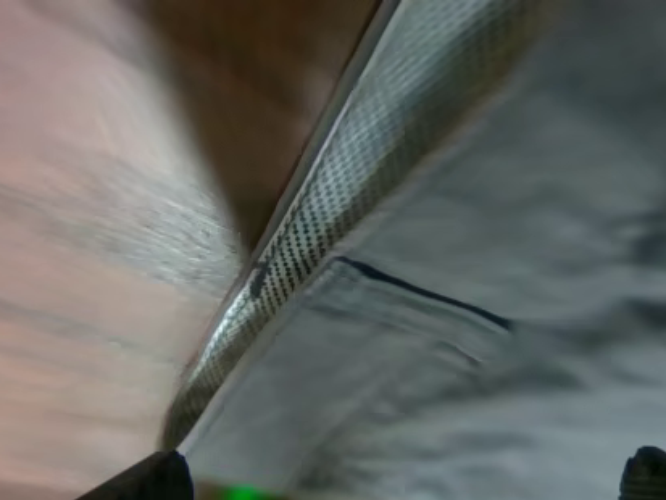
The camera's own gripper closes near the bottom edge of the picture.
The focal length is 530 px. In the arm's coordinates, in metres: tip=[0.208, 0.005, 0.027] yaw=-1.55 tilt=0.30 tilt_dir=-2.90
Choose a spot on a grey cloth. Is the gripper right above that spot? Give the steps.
Grey cloth: pixel (663, 242)
Going straight down, the gripper lands at: (395, 320)
Offset right in the image: about 0.058 m
Offset up in the image: about 0.021 m
Image right, in the arm's axes = (cos(yaw), sin(yaw)) = (cos(-1.55), sin(-1.55)) = (0.021, -1.000)
Image up, in the arm's axes = (-sin(yaw), cos(yaw)) = (1.000, 0.021)
Move = offset right * image right + offset up * image up = 0.058 * (0.021, -1.000) + 0.021 * (1.000, 0.021) = (0.022, -0.058) m
Goal = tip + move = (0.208, 0.005) + (0.022, -0.058) = (0.230, -0.053) m
Distance to move = sqrt(0.022^2 + (-0.058)^2) = 0.062 m
Lined up (within 0.02 m)? 0.062 >= 0.02, so no
